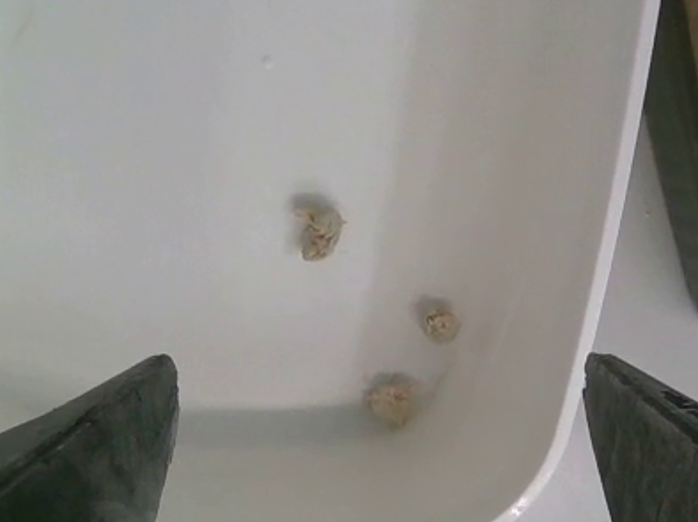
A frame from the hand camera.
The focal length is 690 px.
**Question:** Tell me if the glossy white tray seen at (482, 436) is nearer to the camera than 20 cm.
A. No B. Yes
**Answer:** A

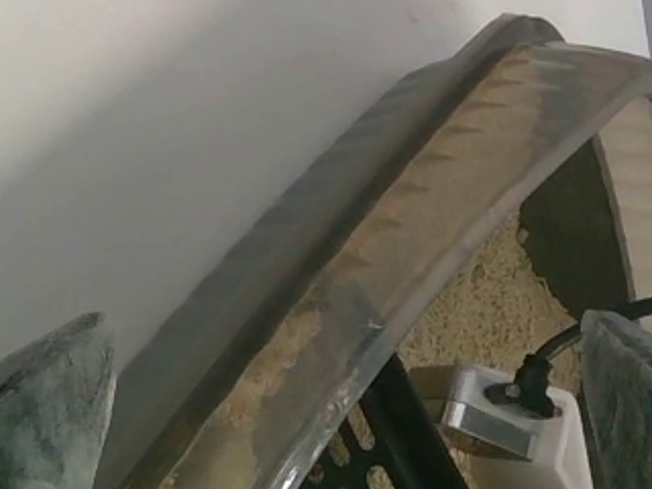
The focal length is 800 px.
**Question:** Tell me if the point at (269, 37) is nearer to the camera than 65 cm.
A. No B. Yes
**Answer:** B

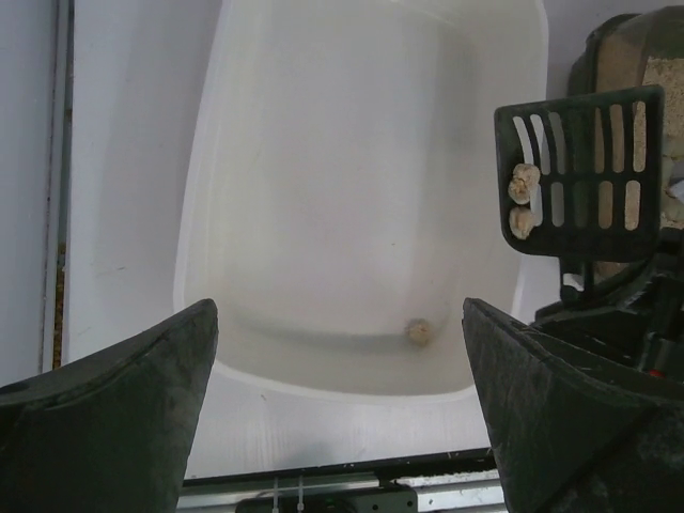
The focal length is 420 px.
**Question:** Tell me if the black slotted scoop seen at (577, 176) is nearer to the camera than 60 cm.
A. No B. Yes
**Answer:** B

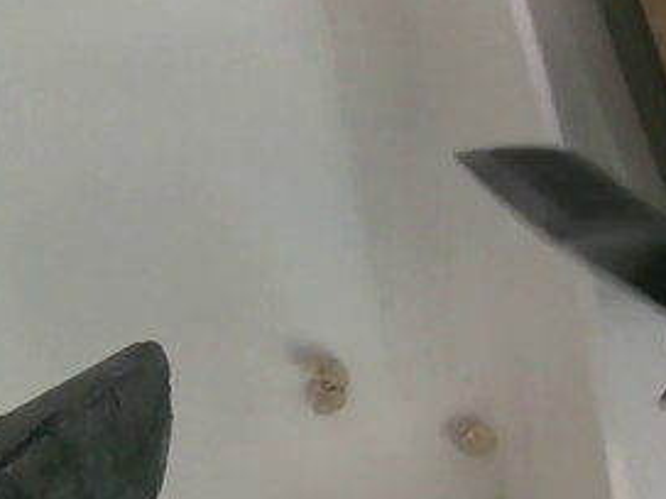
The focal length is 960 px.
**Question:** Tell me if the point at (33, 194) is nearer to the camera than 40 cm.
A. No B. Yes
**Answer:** A

